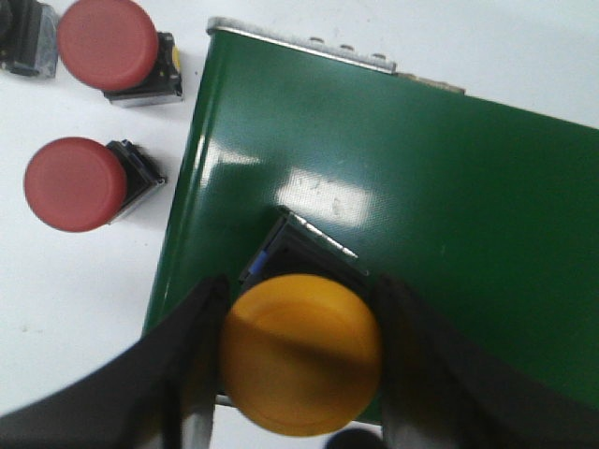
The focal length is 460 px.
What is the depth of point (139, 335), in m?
0.257
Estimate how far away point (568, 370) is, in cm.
20.8
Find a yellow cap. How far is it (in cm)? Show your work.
Position in the image: (300, 339)
Opposite edges: (220, 354), (381, 354)
Size in the image = 381 − 220 = 161 px
Real size ≈ 3.9 cm
Depth = focal length × real size / size in the image = 460 × 3.9 / 161 = 11.1 cm
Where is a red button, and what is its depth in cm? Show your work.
Position in the image: (76, 180)
Opposite edges: (24, 184), (125, 184)
Size in the image = 125 − 24 = 101 px
Real size ≈ 3.8 cm
Depth = focal length × real size / size in the image = 460 × 3.8 / 101 = 17.3 cm
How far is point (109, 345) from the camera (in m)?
0.256
